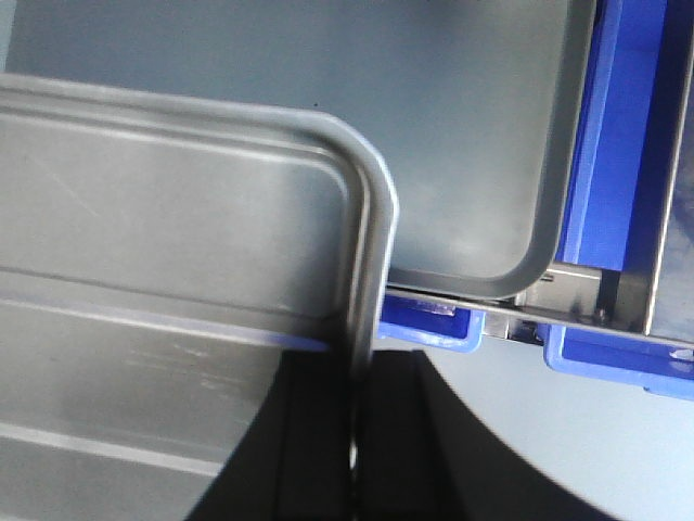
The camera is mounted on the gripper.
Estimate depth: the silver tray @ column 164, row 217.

Looks like 13.2 cm.

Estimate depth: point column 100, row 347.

Looks like 14.2 cm.

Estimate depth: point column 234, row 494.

Looks like 6.8 cm.

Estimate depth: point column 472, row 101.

Looks like 31.1 cm.

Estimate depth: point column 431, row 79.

Looks like 31.5 cm.

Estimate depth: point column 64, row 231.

Looks like 13.7 cm.

